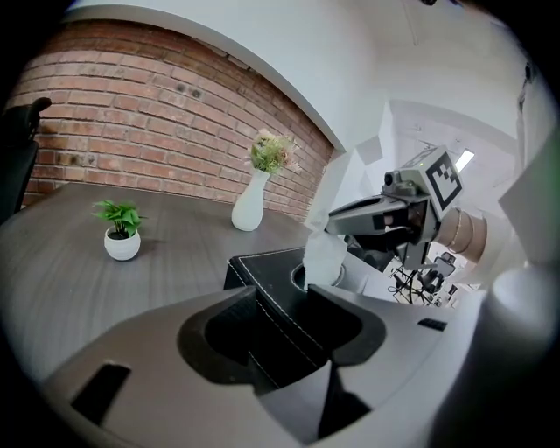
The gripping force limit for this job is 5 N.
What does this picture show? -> A wrist-camera view shows a table with a small potted plant, a white vase of flowers and a black box with white tissue coming out of it, with a brick wall behind and another robot gripper at the right.
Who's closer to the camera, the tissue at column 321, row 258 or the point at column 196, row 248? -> tissue at column 321, row 258
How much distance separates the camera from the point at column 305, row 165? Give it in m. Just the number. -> 0.935
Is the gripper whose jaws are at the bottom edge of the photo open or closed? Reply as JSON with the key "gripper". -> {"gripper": "open"}
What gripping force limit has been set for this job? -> The gripping force limit is 5 N.
